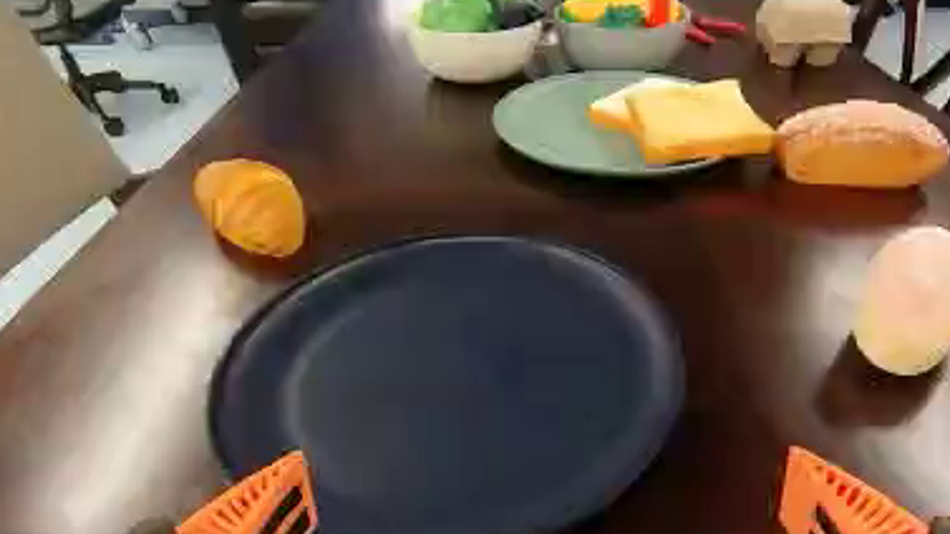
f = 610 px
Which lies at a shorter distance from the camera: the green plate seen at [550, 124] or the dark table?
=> dark table
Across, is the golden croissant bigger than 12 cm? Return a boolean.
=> false
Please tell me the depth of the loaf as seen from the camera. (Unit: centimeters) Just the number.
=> 48.9
